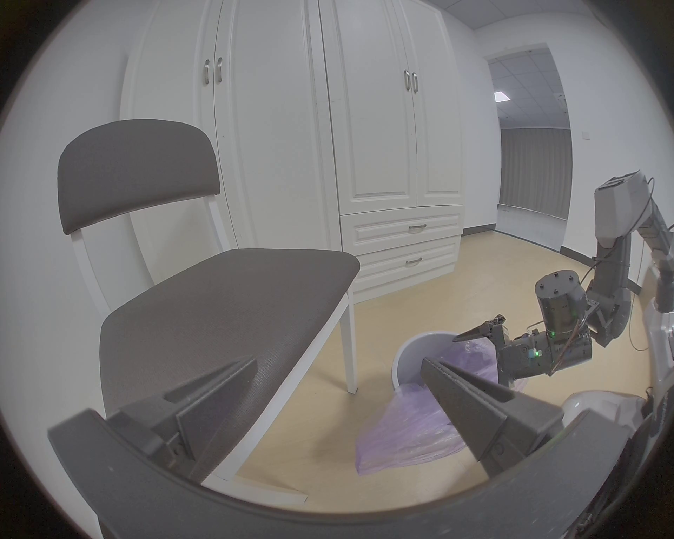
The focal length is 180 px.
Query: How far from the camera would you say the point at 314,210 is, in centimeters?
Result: Roughly 66.5 centimeters.
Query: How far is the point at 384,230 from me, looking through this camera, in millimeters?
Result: Roughly 794 millimeters.
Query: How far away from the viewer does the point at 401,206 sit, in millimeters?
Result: Roughly 776 millimeters.
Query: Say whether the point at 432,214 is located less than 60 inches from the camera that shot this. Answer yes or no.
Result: Yes.
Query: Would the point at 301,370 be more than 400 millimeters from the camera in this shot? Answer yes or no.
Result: No.
